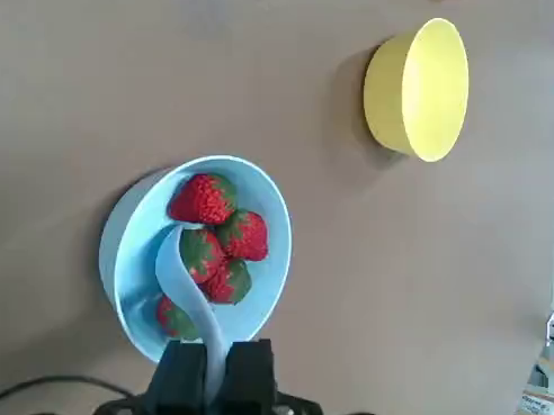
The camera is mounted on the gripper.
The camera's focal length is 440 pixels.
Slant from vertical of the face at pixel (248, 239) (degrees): 67
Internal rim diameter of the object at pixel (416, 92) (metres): 0.11
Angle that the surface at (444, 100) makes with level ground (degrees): 71
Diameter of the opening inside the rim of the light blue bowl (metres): 0.11
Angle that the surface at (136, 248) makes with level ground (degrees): 12
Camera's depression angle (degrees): 44
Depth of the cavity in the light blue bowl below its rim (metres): 0.04
